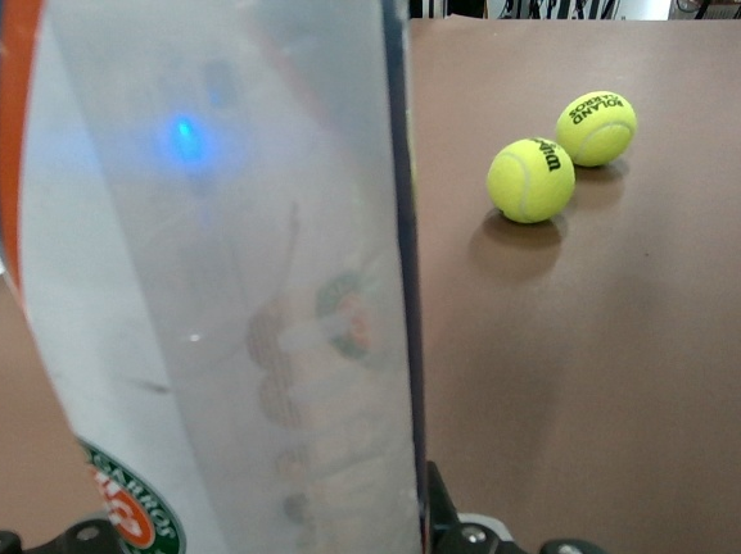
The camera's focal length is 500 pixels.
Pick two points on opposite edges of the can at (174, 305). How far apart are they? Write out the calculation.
Real span: about 5.8 cm
Edges: (25, 313), (418, 293)
Span in the image = sqrt((418 - 25)^2 + (313 - 293)^2) = 394 px
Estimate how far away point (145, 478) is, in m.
0.078
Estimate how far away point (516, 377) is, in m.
0.291
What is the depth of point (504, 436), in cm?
26.2
